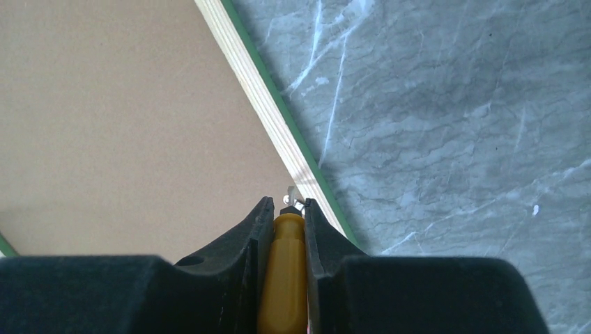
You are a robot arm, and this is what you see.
Taking depth into account, point <479, 148> and point <192, 117> are 20 cm apart.
From the lens, point <192, 117> is about 22 cm away.
From the viewpoint of this photo, point <271, 156> is 22 cm away.
Point <286, 140> and point <242, 321> sit about 16 cm from each other.
